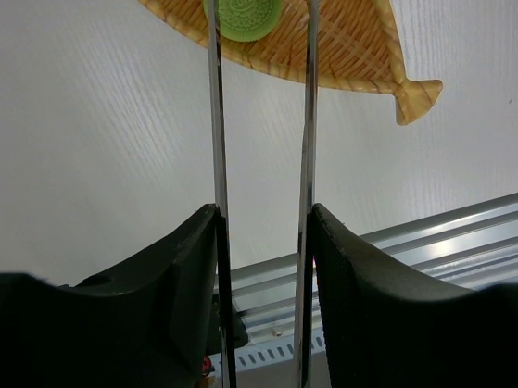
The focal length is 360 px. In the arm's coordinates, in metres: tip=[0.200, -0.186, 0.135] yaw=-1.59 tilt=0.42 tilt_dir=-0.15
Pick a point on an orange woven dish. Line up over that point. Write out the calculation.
Orange woven dish: pixel (330, 26)
Spot straight below the gripper: (254, 116)
Gap right in the picture ≈ 0.046 m
Gap up in the picture ≈ 0.063 m
Picture right, in the arm's axes = (cos(yaw), sin(yaw)) = (cos(-1.59), sin(-1.59)) = (-0.019, -1.000)
Picture up, in the arm's axes = (-sin(yaw), cos(yaw)) = (1.000, -0.019)
Move = gap right × picture right + gap up × picture up = 0.046 × (-0.019, -1.000) + 0.063 × (1.000, -0.019) = (0.062, -0.047) m
New position = tip + move = (0.200, -0.186) + (0.062, -0.047) = (0.262, -0.233) m
Distance to move = √(0.062² + (-0.047)²) = 0.078 m
Already lined up (within 0.02 m)? 0.078 ≥ 0.02, so no
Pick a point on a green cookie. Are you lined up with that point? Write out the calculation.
Green cookie: pixel (243, 2)
Spot straight below the gripper: (254, 116)
Gap right in the picture ≈ -0.005 m
Gap up in the picture ≈ 0.077 m
Picture right, in the arm's axes = (cos(yaw), sin(yaw)) = (cos(-1.59), sin(-1.59)) = (-0.019, -1.000)
Picture up, in the arm's axes = (-sin(yaw), cos(yaw)) = (1.000, -0.019)
Move = gap right × picture right + gap up × picture up = -0.005 × (-0.019, -1.000) + 0.077 × (1.000, -0.019) = (0.077, 0.004) m
New position = tip + move = (0.200, -0.186) + (0.077, 0.004) = (0.277, -0.182) m
Distance to move = √(0.077² + 0.004²) = 0.077 m
Lined up (within 0.02 m)? 0.077 ≥ 0.02, so no
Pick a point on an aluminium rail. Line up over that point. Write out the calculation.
Aluminium rail: pixel (478, 230)
Spot straight below the gripper: (254, 116)
Gap right in the picture ≈ 0.198 m
Gap up in the picture ≈ -0.112 m
Picture right, in the arm's axes = (cos(yaw), sin(yaw)) = (cos(-1.59), sin(-1.59)) = (-0.019, -1.000)
Picture up, in the arm's axes = (-sin(yaw), cos(yaw)) = (1.000, -0.019)
Move = gap right × picture right + gap up × picture up = 0.198 × (-0.019, -1.000) + (-0.112) × (1.000, -0.019) = (-0.116, -0.196) m
New position = tip + move = (0.200, -0.186) + (-0.116, -0.196) = (0.084, -0.382) m
Distance to move = √((-0.116)² + (-0.196)²) = 0.228 m
Already lined up (within 0.02 m)? 0.228 ≥ 0.02, so no
